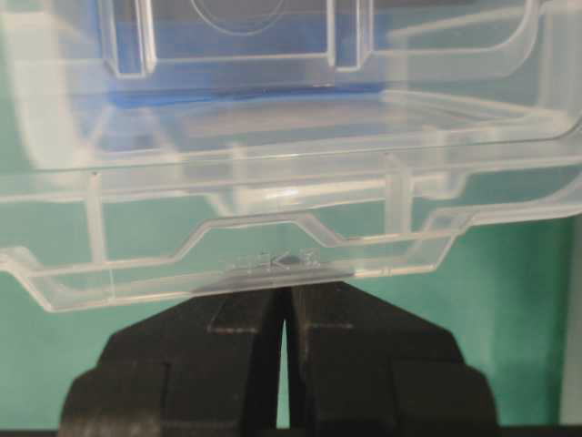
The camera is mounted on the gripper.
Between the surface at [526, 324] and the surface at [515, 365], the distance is 3.4 cm.
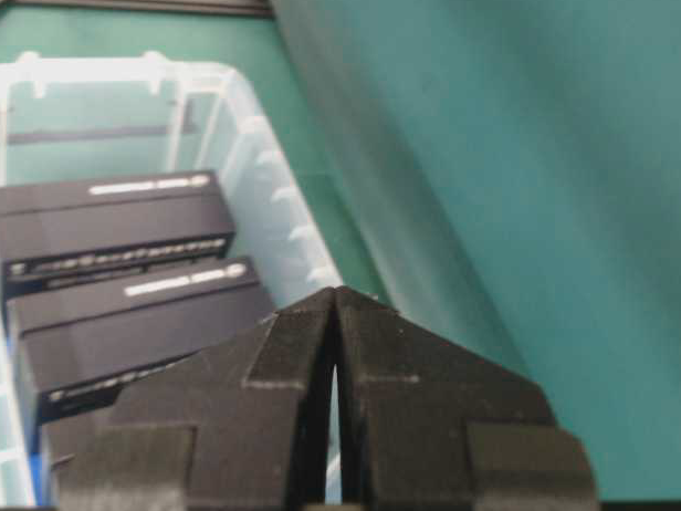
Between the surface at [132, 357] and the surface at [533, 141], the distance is 31.8 cm.
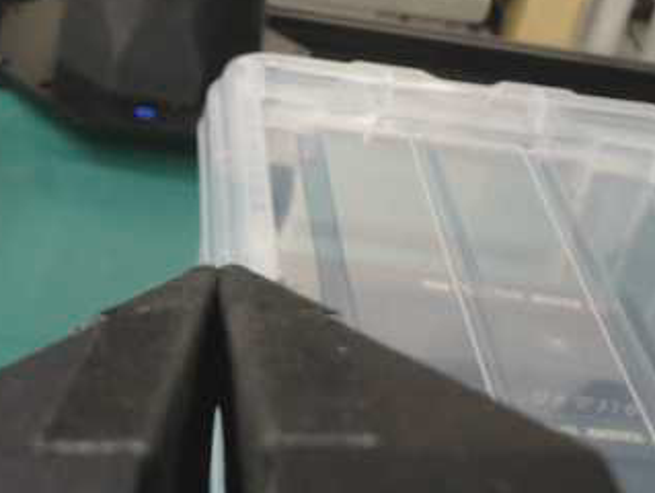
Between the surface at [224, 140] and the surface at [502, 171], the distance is 12.4 cm.
